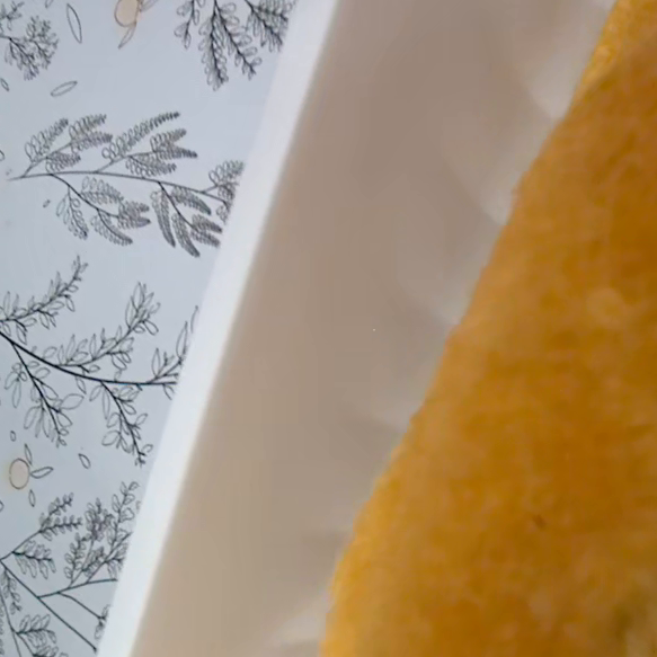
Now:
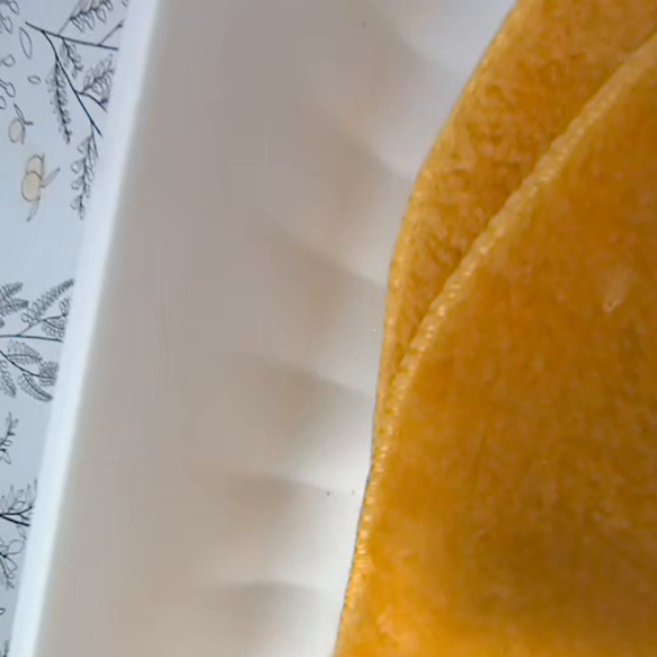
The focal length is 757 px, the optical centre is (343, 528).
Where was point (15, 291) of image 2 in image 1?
[97, 123]
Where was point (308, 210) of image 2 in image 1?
[515, 9]
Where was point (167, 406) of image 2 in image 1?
[357, 189]
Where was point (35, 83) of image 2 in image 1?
out of view
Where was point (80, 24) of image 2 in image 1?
out of view
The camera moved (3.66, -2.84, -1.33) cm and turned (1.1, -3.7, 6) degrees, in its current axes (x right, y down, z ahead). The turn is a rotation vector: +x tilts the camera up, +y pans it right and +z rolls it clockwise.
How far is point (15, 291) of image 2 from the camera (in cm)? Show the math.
In image 1: (97, 123)
Lens distortion: small, but non-square pixels can throw off triangulation
Depth ≈ 24.6 cm
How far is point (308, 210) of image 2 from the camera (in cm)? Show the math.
In image 1: (515, 9)
Lens distortion: small, but non-square pixels can throw off triangulation
Depth ≈ 14.6 cm
